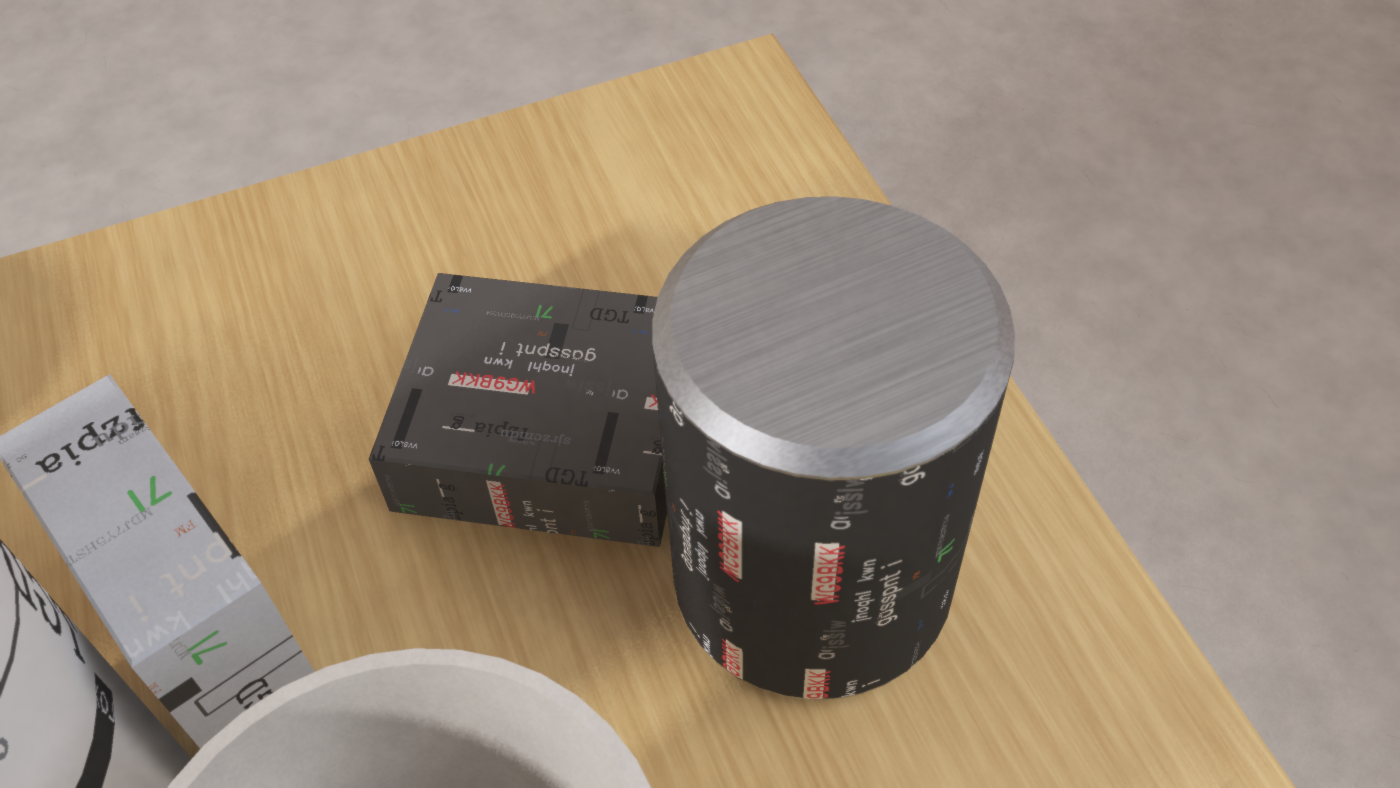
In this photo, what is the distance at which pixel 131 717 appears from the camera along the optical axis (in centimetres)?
28.5

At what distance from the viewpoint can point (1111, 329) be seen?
145.6cm

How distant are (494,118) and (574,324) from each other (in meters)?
0.126

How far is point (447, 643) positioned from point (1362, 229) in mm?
1453

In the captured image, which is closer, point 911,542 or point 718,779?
point 911,542

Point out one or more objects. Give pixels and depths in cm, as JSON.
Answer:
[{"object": "box", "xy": [152, 559], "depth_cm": 26.9}]

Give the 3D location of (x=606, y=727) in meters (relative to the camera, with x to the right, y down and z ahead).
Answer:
(-0.016, 0.057, 0.233)

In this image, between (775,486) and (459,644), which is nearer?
(775,486)

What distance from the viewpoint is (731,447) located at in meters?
0.260

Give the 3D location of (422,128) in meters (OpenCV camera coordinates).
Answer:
(-0.343, -0.328, 1.674)

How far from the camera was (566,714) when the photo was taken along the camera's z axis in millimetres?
236

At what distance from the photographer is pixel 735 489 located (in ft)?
0.887

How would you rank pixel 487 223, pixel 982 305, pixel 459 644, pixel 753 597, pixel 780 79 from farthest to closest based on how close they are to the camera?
pixel 780 79 > pixel 487 223 > pixel 459 644 > pixel 753 597 > pixel 982 305

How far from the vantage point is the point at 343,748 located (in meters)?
0.253

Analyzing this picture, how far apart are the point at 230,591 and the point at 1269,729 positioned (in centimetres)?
112.3

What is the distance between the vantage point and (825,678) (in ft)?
1.075

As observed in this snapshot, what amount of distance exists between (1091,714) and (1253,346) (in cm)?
121.0

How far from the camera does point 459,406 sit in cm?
36.5
